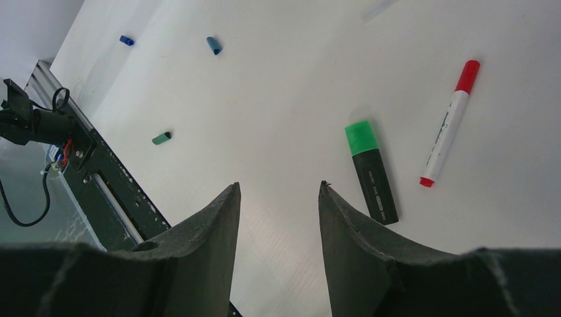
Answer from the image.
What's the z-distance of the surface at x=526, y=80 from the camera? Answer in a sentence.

Judging by eye, the surface at x=526, y=80 is 0.243 m from the camera.

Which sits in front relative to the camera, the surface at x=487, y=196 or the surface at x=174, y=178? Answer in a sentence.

Comparing how far the surface at x=487, y=196 and the surface at x=174, y=178 are from the camera, the nearer is the surface at x=487, y=196.

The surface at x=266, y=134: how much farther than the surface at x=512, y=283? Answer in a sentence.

The range offset of the surface at x=266, y=134 beyond the surface at x=512, y=283 is 0.328 m.

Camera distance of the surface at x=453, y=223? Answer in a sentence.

Along the camera's viewing axis, the surface at x=453, y=223 is 0.251 m out.

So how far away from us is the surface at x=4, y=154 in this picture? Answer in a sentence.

The range from the camera to the surface at x=4, y=154 is 0.729 m.

